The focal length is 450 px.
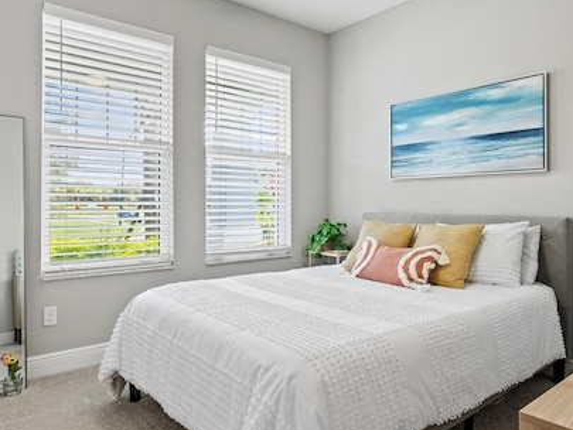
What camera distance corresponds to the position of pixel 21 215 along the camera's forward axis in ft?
9.39

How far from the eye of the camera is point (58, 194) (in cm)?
306

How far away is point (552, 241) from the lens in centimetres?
275

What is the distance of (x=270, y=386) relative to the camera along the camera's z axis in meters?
1.46

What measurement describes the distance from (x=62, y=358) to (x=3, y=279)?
2.16 feet

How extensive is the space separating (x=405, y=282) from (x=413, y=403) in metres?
1.05

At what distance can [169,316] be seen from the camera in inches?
83.6

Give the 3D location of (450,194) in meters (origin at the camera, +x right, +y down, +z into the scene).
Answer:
(1.29, -0.16, 3.45)

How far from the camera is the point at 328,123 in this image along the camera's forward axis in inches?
178

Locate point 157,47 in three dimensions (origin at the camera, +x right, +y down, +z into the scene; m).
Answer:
(-0.97, -1.27, 3.43)

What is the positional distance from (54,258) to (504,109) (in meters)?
3.23

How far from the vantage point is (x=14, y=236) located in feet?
9.33

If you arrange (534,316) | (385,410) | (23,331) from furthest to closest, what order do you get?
(23,331), (534,316), (385,410)

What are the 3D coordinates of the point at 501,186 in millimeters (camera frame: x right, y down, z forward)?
(1536, -207, 3130)

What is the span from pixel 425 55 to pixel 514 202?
4.61 ft

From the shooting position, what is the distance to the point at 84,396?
2661 mm

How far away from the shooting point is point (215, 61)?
12.3 ft

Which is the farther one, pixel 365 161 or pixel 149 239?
pixel 365 161

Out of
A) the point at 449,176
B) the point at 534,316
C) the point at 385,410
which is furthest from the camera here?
the point at 449,176

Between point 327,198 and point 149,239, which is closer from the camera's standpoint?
point 149,239

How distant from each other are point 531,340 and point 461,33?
229 centimetres

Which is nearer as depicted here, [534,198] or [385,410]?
[385,410]

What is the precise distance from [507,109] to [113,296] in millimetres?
3076
